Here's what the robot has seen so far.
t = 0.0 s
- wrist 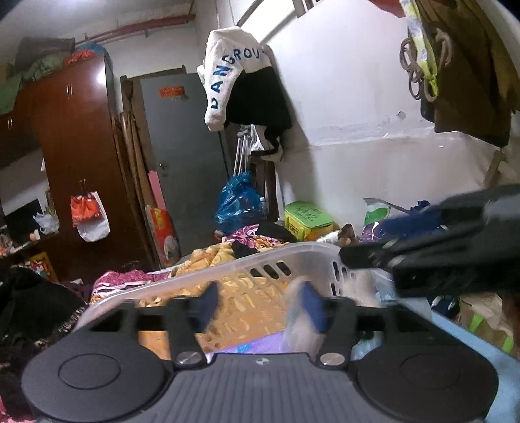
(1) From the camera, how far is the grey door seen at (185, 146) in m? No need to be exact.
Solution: 2.4 m
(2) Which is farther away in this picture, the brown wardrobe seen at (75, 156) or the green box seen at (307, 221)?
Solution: The brown wardrobe
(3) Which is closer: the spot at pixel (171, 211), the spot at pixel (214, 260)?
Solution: The spot at pixel (214, 260)
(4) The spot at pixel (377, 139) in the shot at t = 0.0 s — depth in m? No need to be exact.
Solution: 0.8 m
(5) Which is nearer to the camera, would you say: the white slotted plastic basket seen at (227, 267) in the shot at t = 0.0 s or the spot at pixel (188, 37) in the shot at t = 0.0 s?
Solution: The white slotted plastic basket seen at (227, 267) in the shot at t = 0.0 s
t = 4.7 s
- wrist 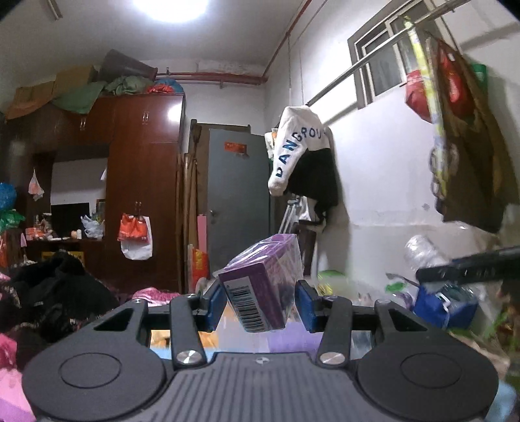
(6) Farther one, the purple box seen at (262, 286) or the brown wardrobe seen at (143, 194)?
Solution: The brown wardrobe
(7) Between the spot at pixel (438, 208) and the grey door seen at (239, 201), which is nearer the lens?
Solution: The spot at pixel (438, 208)
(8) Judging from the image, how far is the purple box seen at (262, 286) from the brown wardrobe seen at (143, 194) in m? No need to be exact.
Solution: 2.4 m
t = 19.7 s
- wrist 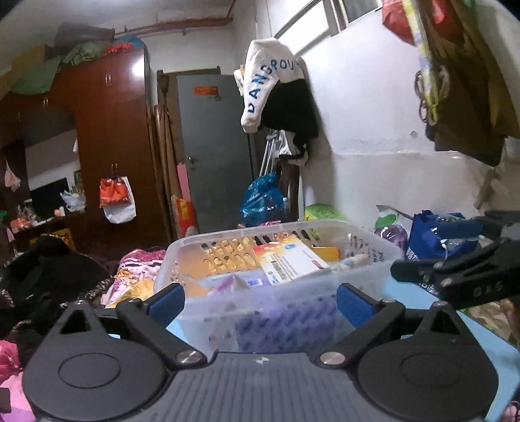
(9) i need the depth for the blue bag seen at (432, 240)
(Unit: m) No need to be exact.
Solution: 0.6 m
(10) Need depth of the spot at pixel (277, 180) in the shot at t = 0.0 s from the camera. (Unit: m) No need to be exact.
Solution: 1.6 m
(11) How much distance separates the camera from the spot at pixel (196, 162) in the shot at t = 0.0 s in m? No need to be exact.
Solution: 2.5 m
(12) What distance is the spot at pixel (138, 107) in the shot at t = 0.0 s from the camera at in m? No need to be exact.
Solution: 2.1 m
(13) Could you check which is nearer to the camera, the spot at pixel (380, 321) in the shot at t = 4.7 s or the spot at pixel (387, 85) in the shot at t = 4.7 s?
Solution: The spot at pixel (380, 321) in the shot at t = 4.7 s
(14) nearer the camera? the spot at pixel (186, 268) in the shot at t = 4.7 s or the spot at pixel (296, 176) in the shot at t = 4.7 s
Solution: The spot at pixel (296, 176) in the shot at t = 4.7 s
